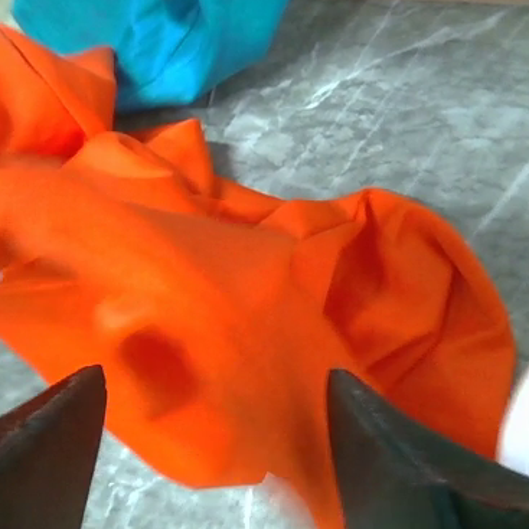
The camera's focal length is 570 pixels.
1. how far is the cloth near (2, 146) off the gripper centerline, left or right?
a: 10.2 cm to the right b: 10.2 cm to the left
b: 10.2 cm to the left
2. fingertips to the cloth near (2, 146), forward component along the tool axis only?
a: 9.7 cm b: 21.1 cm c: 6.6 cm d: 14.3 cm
d: 14.3 cm
